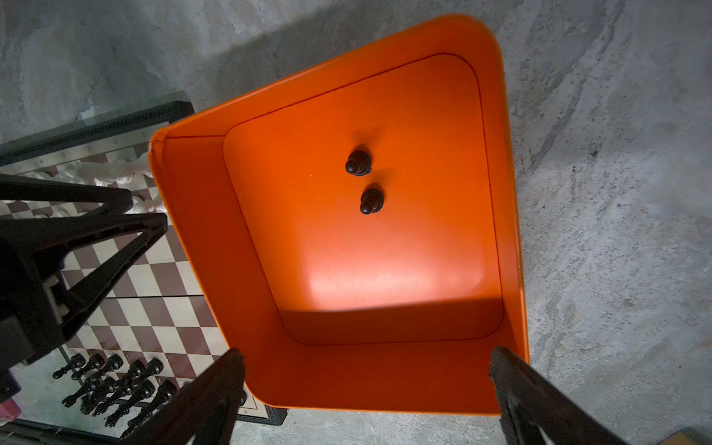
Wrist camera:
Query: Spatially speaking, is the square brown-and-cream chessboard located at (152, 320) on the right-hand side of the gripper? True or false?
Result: false
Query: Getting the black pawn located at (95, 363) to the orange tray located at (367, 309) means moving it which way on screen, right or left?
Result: right
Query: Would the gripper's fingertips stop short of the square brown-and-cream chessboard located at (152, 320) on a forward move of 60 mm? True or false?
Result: true
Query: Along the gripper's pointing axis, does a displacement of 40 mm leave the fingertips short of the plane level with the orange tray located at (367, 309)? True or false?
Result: true
